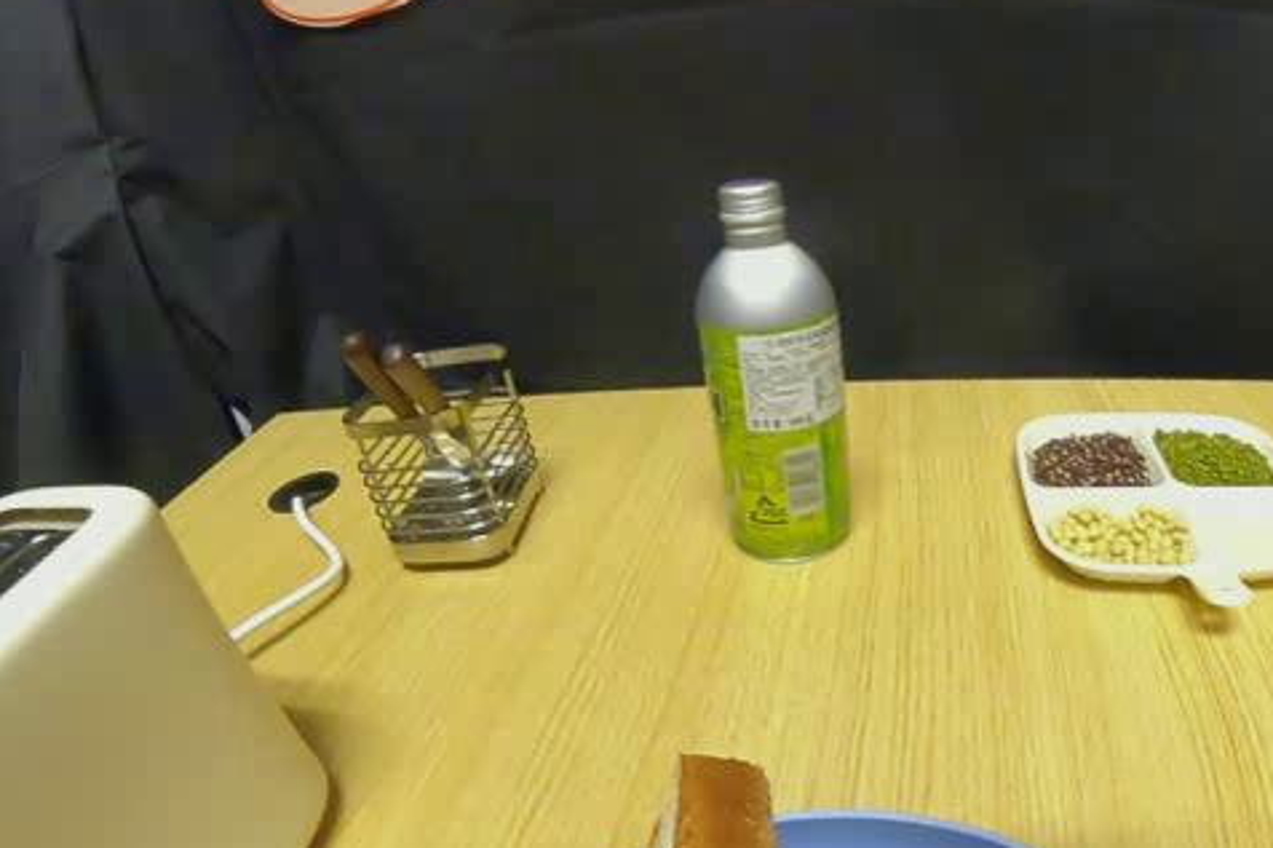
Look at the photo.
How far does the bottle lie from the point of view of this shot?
35.9 centimetres

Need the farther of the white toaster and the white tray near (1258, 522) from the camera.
the white tray

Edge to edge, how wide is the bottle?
6.0 centimetres

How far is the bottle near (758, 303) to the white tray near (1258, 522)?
28.1 centimetres

